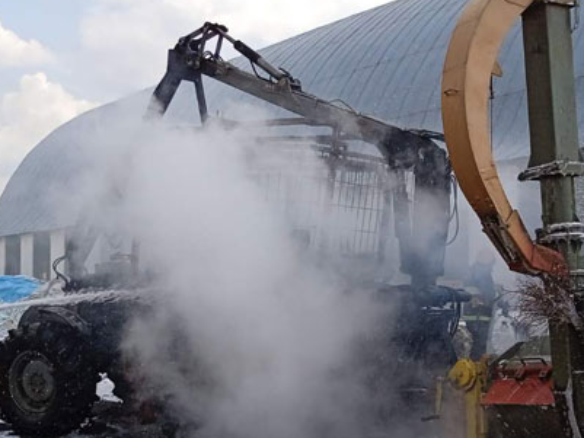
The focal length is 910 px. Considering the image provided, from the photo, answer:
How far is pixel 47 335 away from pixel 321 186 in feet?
8.80

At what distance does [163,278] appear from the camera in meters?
7.40

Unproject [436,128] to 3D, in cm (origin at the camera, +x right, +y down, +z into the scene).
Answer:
(273, -170, 1763)

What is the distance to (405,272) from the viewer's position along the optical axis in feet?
25.8

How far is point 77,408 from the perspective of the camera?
776 centimetres

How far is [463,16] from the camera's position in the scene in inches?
200

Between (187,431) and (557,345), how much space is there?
317cm

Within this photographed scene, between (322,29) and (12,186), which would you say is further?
(12,186)

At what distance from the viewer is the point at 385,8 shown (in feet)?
76.6

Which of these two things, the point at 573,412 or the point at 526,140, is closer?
the point at 573,412

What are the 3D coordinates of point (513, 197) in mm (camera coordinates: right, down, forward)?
(2465, -234, 10302)

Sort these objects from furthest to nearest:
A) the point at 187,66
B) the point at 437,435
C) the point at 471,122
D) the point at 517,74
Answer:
the point at 517,74 → the point at 187,66 → the point at 437,435 → the point at 471,122

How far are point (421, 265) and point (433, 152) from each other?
101 cm

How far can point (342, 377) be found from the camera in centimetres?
685

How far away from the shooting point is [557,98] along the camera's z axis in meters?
5.17

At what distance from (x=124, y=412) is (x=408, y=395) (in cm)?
310

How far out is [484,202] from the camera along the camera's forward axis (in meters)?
4.91

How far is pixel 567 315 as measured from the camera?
4846 millimetres

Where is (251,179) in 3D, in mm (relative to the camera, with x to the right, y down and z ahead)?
(-337, -318, 7514)

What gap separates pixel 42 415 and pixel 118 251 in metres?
1.59

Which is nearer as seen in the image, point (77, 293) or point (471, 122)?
point (471, 122)

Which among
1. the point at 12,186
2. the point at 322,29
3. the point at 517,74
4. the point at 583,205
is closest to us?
the point at 583,205

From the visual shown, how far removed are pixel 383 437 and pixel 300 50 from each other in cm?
1808
